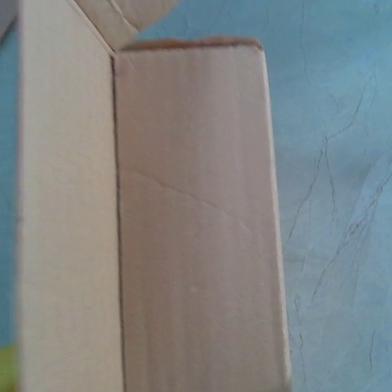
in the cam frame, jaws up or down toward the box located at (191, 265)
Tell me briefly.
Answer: Up from the camera's view.
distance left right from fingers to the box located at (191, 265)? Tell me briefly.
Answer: Around 0.013m to the left.
